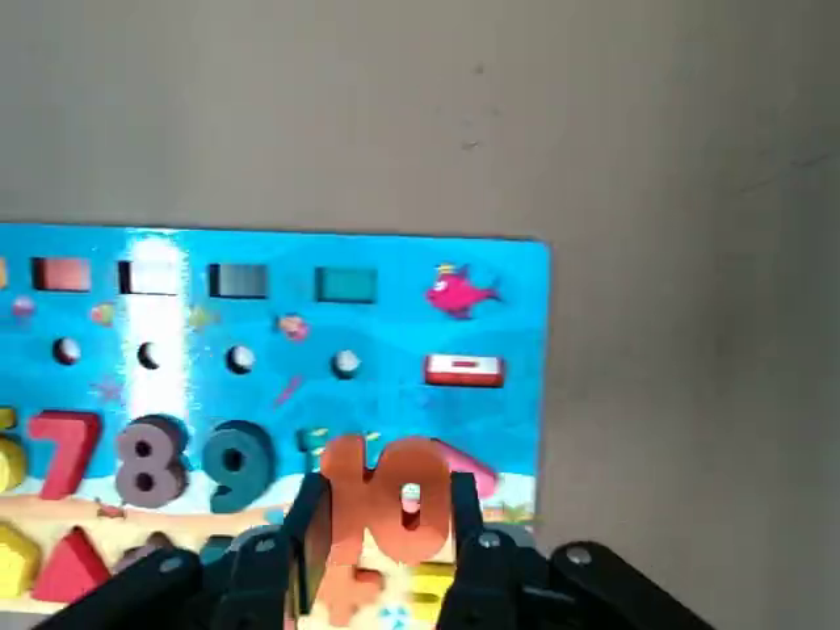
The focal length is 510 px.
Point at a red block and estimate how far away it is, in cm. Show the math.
Location: (74, 571)
Endpoints: (31, 593), (94, 551)
Apparent size = √((94 - 31)² + (593 - 551)²) = 76 px
Actual size ≈ 3.5 cm
Distance = focal length × actual size / apparent size = 510 × 3.5 / 76 = 23.5 cm
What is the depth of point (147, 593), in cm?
9.3
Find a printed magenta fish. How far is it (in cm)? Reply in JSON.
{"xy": [453, 294], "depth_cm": 20.5}
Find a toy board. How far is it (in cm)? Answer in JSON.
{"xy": [188, 368], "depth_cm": 21.6}
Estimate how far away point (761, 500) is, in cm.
21.3
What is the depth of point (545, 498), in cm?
21.8
